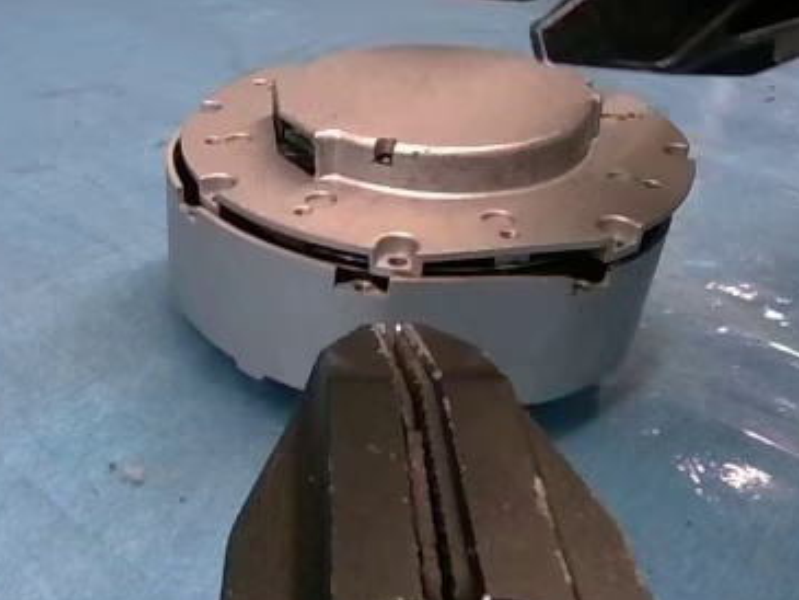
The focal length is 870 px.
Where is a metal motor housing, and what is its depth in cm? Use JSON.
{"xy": [397, 281], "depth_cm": 12.4}
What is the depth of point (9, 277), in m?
0.177
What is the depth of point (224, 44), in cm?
33.1
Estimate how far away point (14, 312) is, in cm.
16.7
